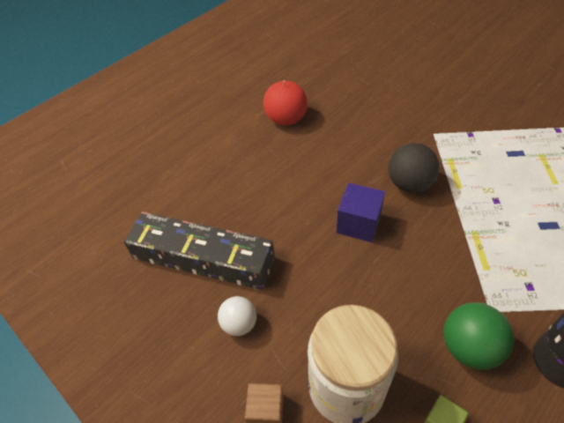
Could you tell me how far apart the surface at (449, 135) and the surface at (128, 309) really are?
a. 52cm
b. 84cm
a
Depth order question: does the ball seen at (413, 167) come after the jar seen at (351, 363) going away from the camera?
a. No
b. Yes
b
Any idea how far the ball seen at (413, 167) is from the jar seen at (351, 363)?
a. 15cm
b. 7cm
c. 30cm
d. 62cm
c
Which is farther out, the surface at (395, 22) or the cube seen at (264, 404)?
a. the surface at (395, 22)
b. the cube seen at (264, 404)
a
